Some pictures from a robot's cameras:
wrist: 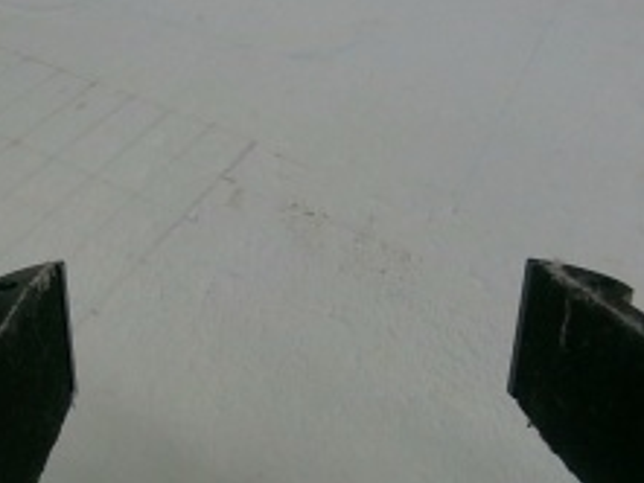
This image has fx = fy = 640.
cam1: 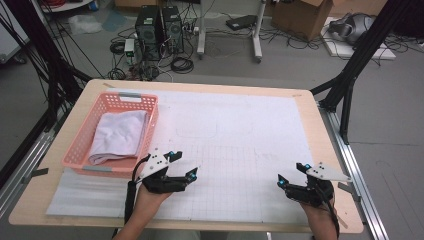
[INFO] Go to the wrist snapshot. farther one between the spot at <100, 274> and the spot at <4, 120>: The spot at <4, 120>
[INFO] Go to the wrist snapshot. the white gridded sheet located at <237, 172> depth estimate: 22.8 centimetres
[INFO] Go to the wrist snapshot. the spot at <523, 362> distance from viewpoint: 10.5 centimetres
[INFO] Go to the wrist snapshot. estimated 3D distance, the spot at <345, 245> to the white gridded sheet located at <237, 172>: 5.0 centimetres
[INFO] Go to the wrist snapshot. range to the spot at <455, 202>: 22.8 centimetres
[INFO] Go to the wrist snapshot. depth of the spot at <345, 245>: 20.7 centimetres
